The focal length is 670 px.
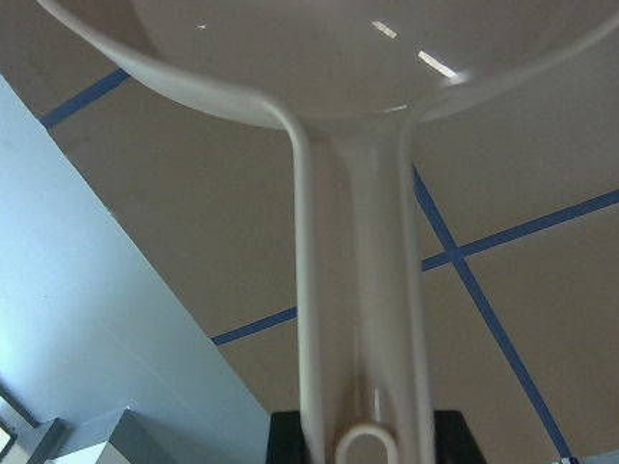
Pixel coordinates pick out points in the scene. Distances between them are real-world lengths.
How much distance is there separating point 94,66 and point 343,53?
296 millimetres

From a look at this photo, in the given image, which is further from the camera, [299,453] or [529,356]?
[529,356]

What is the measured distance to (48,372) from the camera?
1855 millimetres

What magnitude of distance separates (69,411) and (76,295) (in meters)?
0.461

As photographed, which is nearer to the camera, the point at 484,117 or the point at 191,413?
the point at 484,117

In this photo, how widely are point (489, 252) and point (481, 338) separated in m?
0.084

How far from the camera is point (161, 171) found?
0.515 m

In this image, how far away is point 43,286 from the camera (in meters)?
1.673

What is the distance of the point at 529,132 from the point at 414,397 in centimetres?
34.4

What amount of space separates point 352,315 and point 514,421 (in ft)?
1.602

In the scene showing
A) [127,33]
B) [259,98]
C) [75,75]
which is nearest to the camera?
[259,98]

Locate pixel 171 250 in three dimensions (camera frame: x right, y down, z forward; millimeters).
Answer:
(-115, 15, 555)

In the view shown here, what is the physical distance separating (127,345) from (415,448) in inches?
66.28

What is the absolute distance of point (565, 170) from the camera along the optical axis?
455 millimetres

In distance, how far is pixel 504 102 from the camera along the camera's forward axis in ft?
1.436

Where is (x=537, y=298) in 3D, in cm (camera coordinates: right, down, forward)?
(17.7, 5.1, 51.5)

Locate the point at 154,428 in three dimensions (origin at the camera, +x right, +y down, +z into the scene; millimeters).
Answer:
(-439, 557, 1904)

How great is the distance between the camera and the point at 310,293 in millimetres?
151

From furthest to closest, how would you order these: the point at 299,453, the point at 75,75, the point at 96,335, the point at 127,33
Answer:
the point at 96,335 > the point at 75,75 > the point at 127,33 > the point at 299,453

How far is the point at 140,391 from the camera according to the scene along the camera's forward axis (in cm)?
182.5

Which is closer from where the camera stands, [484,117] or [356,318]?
[356,318]

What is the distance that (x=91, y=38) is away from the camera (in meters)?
0.171

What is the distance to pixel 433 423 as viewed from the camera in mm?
141
